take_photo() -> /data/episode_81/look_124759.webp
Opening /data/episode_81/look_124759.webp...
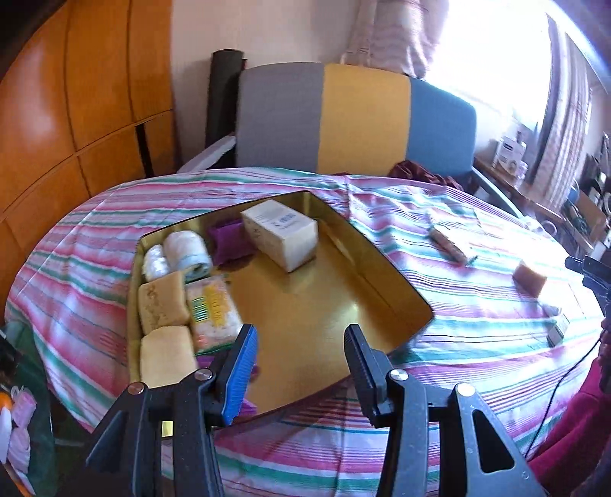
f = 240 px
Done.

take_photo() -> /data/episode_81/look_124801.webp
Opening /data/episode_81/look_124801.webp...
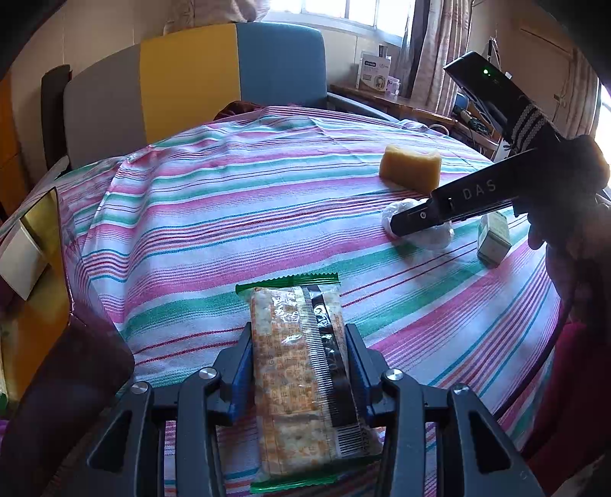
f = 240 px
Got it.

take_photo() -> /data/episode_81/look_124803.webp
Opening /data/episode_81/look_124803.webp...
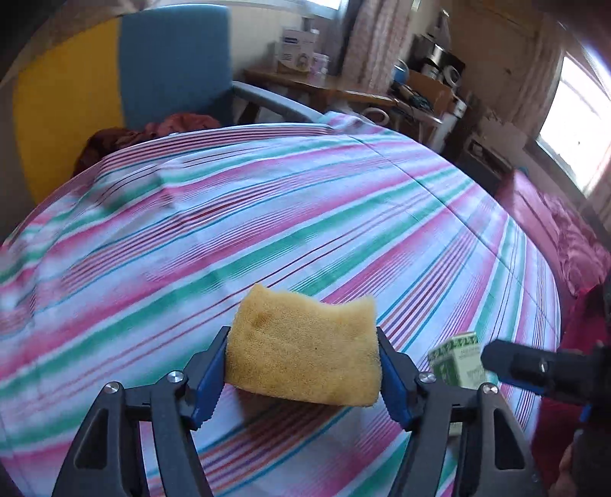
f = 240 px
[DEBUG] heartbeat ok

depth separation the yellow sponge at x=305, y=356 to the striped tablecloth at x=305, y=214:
12.3 cm
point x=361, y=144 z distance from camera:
36.8 cm
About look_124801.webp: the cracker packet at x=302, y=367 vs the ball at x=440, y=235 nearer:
The cracker packet
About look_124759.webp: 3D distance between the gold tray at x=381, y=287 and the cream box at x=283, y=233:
13.0 cm
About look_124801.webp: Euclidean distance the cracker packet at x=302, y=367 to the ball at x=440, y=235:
14.8 cm
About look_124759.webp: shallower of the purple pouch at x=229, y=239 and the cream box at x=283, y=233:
The cream box
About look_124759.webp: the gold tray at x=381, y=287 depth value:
26.1 cm
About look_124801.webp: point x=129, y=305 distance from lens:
12.8 cm
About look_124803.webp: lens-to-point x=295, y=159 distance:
28.5 cm
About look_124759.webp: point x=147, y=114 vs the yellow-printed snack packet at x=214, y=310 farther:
Point x=147, y=114
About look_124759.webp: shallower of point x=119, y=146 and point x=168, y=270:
Point x=168, y=270
